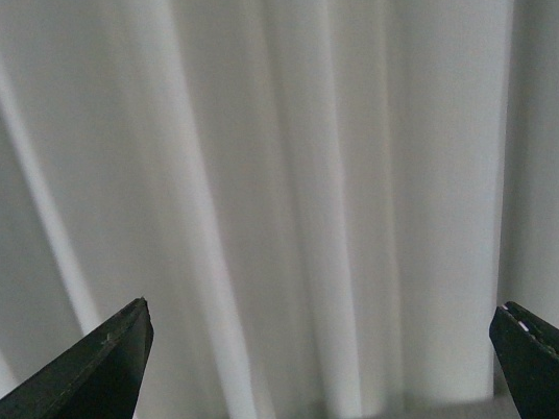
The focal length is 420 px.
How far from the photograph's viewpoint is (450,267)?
18.60 inches

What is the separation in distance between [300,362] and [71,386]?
48.5 centimetres

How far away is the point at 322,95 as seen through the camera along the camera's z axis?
1.267ft

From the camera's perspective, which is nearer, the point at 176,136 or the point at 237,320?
the point at 176,136

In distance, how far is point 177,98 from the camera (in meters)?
0.379

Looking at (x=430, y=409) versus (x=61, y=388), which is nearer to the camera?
(x=61, y=388)

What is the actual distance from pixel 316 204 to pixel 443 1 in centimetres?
22.3

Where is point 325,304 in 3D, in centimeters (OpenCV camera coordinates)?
(5.5, 11.4, 49.2)

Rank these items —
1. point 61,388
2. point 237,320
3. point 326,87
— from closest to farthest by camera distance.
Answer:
point 61,388
point 326,87
point 237,320

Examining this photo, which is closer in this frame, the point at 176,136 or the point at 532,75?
the point at 176,136

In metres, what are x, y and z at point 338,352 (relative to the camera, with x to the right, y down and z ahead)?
(0.072, 0.175, 0.502)

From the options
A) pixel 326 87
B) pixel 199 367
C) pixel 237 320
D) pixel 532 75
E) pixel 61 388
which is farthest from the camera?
pixel 199 367

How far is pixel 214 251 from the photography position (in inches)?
17.90

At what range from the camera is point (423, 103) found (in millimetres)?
405

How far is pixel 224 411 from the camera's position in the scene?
539mm

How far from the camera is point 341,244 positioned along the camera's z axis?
0.465 metres

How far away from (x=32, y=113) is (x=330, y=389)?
453 mm

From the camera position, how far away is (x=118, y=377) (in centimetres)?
8.3

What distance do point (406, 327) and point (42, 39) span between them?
0.488 m

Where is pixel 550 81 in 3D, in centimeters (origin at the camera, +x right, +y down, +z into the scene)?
(27.0, -12.7, 41.3)

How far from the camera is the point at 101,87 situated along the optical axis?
0.376 metres

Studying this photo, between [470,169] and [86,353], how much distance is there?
0.428 m

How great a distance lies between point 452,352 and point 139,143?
433 millimetres
